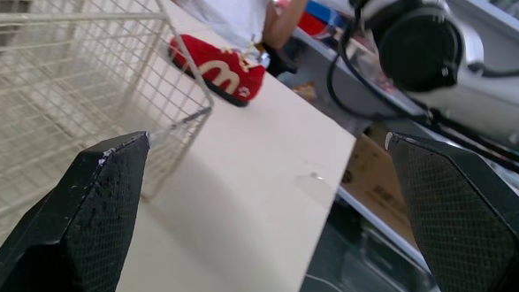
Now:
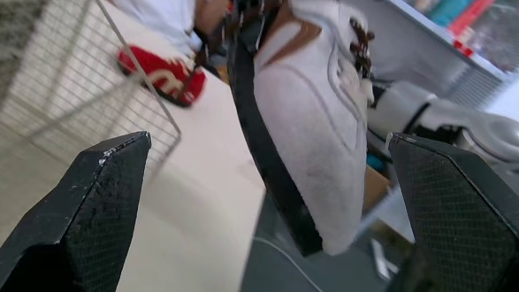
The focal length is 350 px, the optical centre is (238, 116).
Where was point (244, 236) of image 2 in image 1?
[296, 262]
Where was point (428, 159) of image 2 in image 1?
on the gripper
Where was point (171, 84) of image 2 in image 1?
[225, 77]
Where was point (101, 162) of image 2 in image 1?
on the gripper
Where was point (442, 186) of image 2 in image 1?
on the gripper
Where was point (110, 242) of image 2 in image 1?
on the gripper
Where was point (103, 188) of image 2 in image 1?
on the gripper
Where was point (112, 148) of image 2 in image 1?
on the gripper
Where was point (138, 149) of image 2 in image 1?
on the gripper
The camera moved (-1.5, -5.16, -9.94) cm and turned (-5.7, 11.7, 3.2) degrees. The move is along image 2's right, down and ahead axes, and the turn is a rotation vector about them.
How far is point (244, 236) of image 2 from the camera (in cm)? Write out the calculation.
Same point in image 1: (296, 262)
Lens distortion: small
With the camera's turn undone = (296, 262) rotated by (5.7, -11.7, -3.2) degrees = (230, 219)
Disparity in y = 219 - 236 = -17 px
Pixels from centre = 219 - 116 = 103 px
Depth = (focal length · move down - pixels from centre · move ahead) / disparity = (350 · (-5.16) - 103 · (-9.94)) / (-17) = (-1806 - (-1023.82)) / (-17) = -782.18 / (-17) = 46.0 cm
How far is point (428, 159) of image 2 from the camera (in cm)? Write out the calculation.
Same point in image 1: it moves with the camera, so can't triangulate
Depth by eye ≈ 8.4 cm
